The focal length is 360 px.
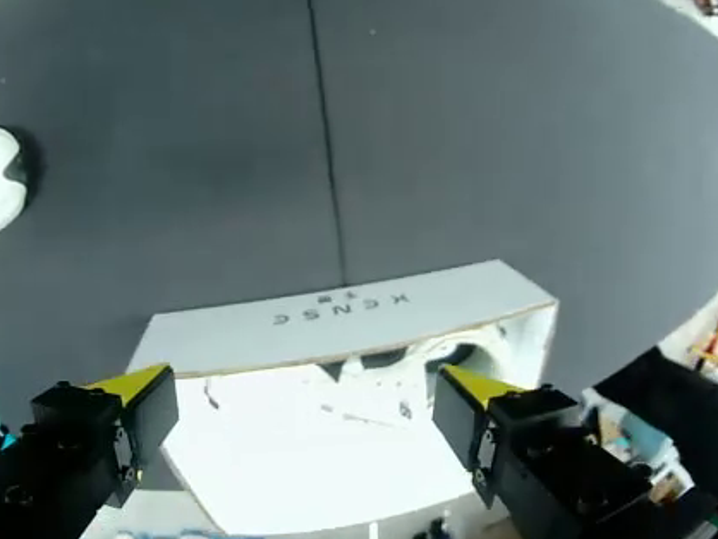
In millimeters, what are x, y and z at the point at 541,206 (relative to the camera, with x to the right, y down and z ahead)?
(213, -67, 377)

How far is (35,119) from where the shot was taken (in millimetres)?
215

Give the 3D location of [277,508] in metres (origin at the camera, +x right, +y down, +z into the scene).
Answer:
(-0.081, 0.274, 0.339)

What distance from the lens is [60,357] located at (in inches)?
12.26

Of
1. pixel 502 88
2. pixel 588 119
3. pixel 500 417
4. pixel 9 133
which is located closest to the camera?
pixel 500 417

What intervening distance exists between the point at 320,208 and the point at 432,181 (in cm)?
10.9

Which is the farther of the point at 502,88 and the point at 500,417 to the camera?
the point at 502,88

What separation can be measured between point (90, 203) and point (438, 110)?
1.109 feet

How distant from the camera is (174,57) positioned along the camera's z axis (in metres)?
0.236

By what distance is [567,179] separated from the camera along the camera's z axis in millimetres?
373

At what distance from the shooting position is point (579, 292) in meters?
0.449

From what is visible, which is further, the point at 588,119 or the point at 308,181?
the point at 588,119

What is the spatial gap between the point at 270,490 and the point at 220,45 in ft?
1.400

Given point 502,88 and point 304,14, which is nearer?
point 304,14

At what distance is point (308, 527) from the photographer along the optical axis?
1.210 feet

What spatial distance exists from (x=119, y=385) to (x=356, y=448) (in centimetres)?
27.9

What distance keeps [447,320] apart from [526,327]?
0.332ft

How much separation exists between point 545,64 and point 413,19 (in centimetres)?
16.3

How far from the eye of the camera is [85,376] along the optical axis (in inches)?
12.89

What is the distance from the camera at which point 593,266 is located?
43.9 centimetres

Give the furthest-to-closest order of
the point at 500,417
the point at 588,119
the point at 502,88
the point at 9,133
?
the point at 588,119, the point at 502,88, the point at 9,133, the point at 500,417

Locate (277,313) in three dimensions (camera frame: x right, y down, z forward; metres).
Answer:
(-0.072, 0.040, 0.319)

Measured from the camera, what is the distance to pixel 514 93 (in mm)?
319
